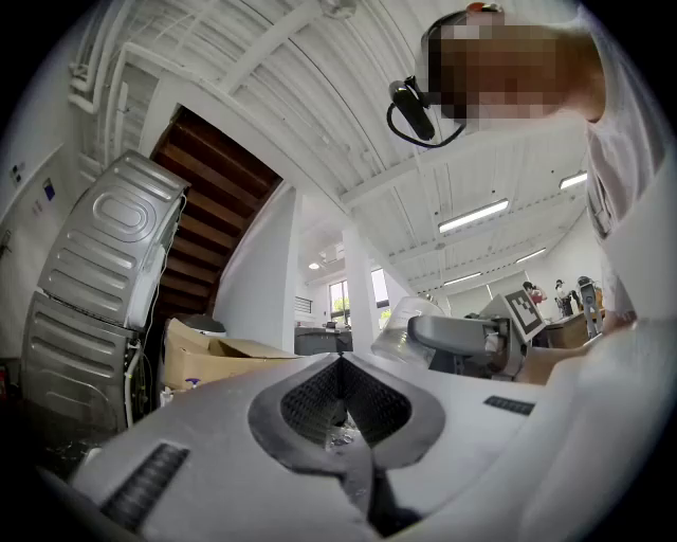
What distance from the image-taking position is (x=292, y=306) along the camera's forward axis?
1075 mm

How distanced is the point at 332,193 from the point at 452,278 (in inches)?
169.20

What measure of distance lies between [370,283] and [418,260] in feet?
7.972

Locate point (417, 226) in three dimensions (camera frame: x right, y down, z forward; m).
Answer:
(1.354, -0.772, 2.572)

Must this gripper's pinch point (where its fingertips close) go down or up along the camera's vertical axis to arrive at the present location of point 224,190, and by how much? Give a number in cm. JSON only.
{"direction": "up", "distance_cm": 86.9}

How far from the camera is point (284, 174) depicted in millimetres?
1410

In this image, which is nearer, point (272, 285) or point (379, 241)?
point (272, 285)

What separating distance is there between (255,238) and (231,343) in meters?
1.405

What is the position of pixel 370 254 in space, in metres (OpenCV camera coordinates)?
(0.512, -0.257, 2.584)

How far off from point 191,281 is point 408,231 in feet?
11.446

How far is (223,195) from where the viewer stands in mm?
1375

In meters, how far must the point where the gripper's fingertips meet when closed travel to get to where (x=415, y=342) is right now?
0.062

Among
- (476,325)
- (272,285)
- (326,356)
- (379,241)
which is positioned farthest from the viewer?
(379,241)

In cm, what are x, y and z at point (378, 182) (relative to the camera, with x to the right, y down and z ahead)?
(45.2, -102.9, 170.9)

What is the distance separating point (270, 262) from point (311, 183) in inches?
36.18

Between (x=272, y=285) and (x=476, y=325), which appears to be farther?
(x=272, y=285)

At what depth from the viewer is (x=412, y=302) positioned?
162 mm

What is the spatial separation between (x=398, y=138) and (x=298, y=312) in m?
3.962

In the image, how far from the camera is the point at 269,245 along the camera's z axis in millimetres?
1486

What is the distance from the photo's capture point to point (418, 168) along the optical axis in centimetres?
145.9

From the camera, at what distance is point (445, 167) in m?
1.590

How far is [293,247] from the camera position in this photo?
1.274 metres

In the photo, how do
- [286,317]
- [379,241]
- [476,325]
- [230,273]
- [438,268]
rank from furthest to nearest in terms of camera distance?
[438,268] > [379,241] > [230,273] > [286,317] > [476,325]

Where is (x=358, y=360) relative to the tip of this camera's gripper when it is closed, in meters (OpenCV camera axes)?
(0.004, 0.004, -0.017)

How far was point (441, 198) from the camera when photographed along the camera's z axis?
2029 mm

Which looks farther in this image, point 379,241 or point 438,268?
point 438,268

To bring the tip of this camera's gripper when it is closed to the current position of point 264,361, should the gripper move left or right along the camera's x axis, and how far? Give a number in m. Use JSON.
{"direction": "left", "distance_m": 0.303}
